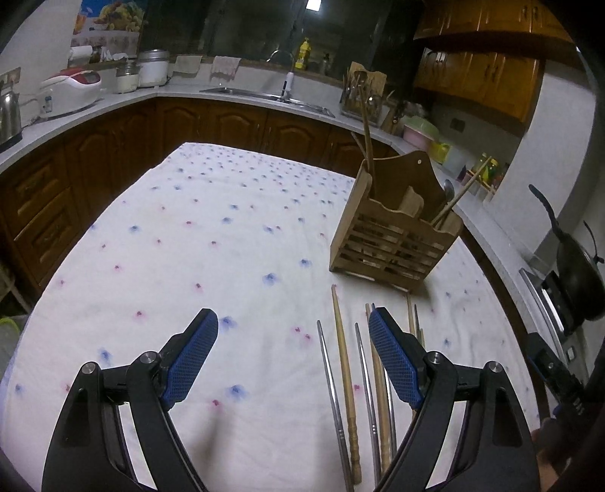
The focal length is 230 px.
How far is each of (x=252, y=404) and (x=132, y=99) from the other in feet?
4.398

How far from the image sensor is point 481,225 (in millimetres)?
557

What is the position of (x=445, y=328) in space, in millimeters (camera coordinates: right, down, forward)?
(231, 120, 279)

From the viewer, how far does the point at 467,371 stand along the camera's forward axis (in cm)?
6.0

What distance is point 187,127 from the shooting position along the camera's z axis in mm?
1134

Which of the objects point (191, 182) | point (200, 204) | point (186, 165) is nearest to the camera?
point (200, 204)

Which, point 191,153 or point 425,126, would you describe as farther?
point 425,126

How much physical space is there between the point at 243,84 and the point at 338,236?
1671mm

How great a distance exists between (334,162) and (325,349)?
4.034 feet

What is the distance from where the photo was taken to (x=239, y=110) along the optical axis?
1.085 metres

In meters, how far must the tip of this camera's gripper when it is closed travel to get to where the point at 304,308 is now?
0.131

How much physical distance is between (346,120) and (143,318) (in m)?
1.423

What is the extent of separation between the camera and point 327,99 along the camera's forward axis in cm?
144.8

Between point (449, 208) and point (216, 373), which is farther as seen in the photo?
point (449, 208)

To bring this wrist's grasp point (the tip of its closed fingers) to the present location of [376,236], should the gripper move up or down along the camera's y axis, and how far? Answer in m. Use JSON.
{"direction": "up", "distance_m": 0.049}

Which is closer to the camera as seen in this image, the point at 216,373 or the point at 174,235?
the point at 216,373

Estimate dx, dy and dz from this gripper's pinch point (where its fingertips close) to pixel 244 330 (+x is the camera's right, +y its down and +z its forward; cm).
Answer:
(-4.6, 4.5, 8.7)

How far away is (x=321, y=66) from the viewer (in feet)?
4.384

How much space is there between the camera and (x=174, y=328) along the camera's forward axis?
19.6cm

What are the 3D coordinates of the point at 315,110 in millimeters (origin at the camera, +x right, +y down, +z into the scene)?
(144, -839, 1240)

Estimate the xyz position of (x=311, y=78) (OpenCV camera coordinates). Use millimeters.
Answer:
(144, -1227, 1352)

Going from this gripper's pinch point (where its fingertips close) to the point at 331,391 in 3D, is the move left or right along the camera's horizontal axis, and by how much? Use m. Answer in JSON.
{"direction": "right", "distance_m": 0.038}

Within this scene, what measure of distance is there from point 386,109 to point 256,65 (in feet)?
3.337

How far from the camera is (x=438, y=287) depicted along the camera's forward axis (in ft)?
1.131

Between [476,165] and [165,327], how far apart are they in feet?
4.867

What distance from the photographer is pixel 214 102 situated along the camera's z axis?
1047mm

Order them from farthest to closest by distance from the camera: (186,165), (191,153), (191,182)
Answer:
(191,153) → (186,165) → (191,182)
